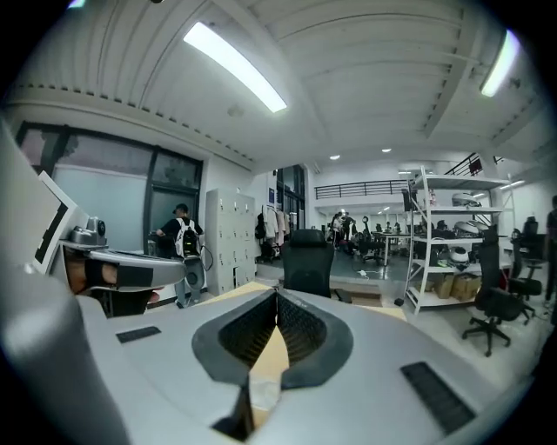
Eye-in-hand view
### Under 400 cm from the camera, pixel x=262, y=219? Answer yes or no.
Yes.

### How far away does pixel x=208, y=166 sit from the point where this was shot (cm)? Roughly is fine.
215 cm.

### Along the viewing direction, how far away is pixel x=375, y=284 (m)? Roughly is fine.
1.82 m.

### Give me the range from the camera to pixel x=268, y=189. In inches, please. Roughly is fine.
149 in.

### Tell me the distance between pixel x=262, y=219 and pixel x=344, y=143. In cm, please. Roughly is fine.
237 cm.

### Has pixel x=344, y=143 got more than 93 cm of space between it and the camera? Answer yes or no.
Yes.

